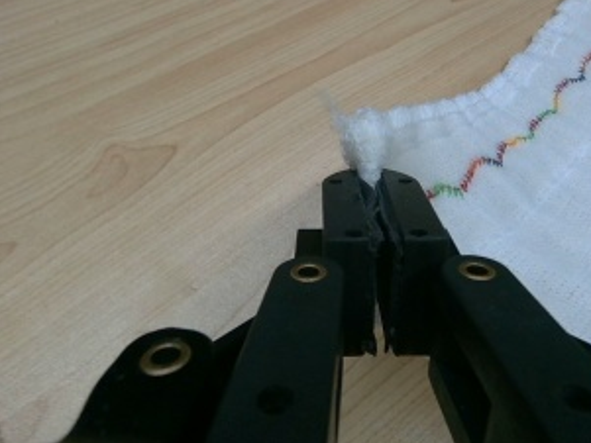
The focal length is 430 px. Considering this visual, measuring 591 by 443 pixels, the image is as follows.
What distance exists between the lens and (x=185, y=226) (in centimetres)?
16.4

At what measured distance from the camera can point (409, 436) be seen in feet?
0.413

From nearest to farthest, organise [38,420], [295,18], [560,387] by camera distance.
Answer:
[560,387] → [38,420] → [295,18]

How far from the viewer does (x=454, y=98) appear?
0.192 meters

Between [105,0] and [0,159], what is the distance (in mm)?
106

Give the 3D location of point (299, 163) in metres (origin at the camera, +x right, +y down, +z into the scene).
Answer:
(0.002, -0.024, 0.177)

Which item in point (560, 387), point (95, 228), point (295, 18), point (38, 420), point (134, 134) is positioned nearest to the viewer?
point (560, 387)

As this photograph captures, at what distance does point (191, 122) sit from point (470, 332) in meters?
0.158

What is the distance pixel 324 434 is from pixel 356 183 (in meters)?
0.067

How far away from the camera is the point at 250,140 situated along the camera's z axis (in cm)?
18.4

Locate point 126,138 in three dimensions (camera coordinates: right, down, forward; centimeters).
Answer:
(-7.0, -3.5, 18.5)

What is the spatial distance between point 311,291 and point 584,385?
0.130 feet

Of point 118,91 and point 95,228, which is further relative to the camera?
point 118,91

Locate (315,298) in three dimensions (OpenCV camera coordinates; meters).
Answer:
(0.003, 0.012, 0.068)

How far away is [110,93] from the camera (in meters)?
0.199

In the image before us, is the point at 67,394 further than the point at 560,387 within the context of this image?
Yes

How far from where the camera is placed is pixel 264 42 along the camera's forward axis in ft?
0.705

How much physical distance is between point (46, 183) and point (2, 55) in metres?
0.082

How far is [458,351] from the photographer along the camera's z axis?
0.236 feet

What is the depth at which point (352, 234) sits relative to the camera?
0.084 metres

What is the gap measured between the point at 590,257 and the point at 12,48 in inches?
10.67

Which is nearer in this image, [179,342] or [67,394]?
[179,342]

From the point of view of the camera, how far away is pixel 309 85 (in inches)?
7.86
